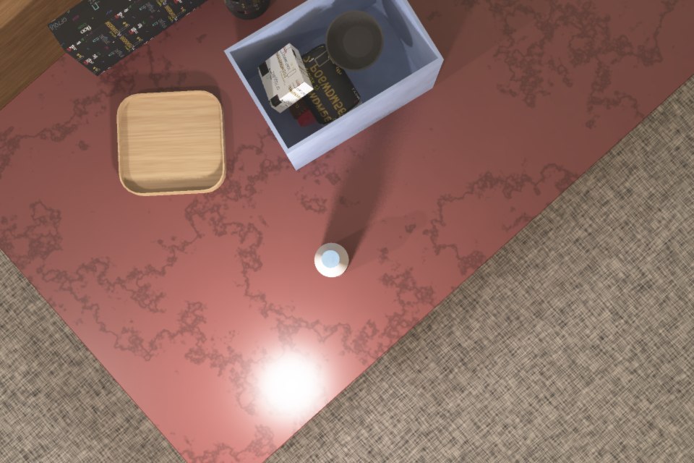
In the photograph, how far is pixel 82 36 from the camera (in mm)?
1507

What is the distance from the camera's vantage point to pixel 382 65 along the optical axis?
168.7cm

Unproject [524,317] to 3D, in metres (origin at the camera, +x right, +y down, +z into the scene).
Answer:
(0.486, 0.236, 2.456)

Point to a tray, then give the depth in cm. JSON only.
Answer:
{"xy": [171, 143], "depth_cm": 168.5}

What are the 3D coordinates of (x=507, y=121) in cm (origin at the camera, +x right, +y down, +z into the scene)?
(30.1, -20.5, 168.2)

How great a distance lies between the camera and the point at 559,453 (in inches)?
95.89

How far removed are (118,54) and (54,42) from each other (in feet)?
1.354

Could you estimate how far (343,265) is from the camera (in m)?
1.529

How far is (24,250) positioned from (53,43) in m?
0.557

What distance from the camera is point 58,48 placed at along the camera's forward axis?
203.4 cm

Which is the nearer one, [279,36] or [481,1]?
[279,36]

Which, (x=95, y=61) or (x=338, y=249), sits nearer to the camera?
(x=338, y=249)

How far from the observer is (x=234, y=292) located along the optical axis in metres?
1.672

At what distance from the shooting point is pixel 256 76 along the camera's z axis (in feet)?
5.542

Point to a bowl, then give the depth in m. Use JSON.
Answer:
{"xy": [354, 40], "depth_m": 1.548}

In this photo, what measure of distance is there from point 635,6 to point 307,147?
0.694 meters

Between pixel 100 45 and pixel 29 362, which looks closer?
pixel 100 45

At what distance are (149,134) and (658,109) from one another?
4.840 ft

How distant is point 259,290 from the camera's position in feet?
5.483
